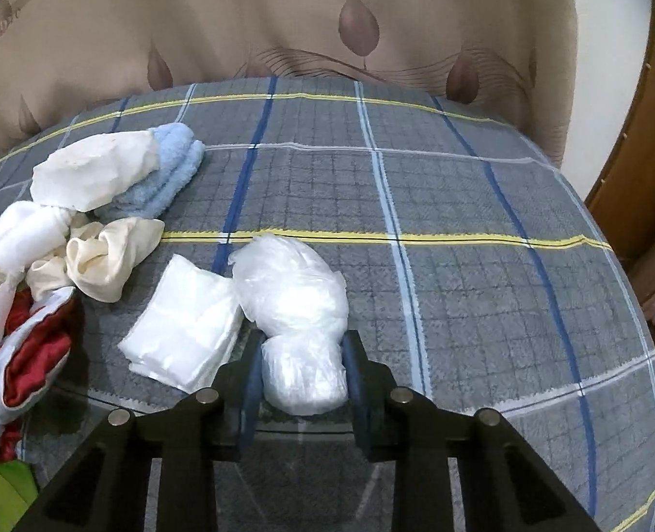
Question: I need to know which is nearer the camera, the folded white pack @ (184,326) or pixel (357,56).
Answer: The folded white pack @ (184,326)

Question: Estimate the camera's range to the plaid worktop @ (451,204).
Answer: 8.0 inches

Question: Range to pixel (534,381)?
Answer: 4.7 inches

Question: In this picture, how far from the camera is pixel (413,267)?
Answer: 6.5 inches

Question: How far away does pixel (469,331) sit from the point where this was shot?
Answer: 5.5 inches

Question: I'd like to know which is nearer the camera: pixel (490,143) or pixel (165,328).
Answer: Pixel (165,328)

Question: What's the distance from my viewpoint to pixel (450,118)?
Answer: 12.1 inches

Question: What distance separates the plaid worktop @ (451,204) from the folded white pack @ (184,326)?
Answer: 7.5 inches

